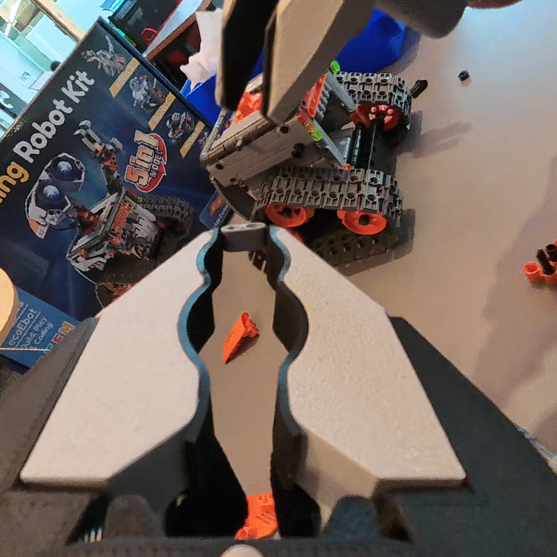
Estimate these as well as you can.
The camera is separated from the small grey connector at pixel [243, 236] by 145 millimeters.
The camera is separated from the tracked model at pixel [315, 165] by 312 millimeters.
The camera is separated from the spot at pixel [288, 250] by 120 millimeters.
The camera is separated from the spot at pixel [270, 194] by 303 millimeters.
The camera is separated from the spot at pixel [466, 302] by 251 millimeters.
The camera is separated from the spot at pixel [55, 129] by 382 millimeters.
